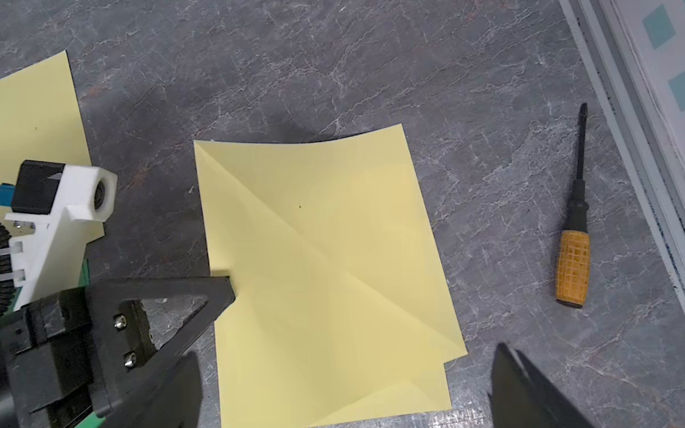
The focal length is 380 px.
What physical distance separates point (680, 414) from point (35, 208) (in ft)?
1.564

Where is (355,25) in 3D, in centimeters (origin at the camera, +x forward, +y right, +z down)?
(36.3, 1.2, -17.5)

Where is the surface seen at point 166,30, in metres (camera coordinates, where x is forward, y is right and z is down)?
(0.379, -0.183, -0.179)

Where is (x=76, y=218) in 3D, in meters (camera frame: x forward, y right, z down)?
(0.241, -0.167, 0.002)

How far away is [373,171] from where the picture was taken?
0.349 meters

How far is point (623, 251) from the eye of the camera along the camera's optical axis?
330 millimetres

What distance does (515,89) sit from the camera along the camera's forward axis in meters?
0.346

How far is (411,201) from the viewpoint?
346mm

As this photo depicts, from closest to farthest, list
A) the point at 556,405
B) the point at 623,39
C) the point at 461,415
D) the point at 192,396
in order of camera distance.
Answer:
the point at 556,405 → the point at 192,396 → the point at 461,415 → the point at 623,39

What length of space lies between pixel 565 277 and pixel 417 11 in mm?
257

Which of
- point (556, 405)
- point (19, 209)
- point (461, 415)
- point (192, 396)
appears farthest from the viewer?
point (461, 415)

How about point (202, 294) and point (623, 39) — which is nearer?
point (202, 294)

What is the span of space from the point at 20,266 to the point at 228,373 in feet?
0.438

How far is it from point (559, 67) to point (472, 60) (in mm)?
79

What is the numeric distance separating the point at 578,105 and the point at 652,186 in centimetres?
9.6

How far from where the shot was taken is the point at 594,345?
0.327 meters

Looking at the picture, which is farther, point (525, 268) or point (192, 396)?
point (525, 268)

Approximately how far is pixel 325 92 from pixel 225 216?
0.165 m

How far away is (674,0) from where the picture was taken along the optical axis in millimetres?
304

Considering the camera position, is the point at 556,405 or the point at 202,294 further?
the point at 202,294

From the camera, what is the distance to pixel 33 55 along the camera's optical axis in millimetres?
390

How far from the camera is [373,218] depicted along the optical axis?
0.344 metres

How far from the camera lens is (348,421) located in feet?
1.110
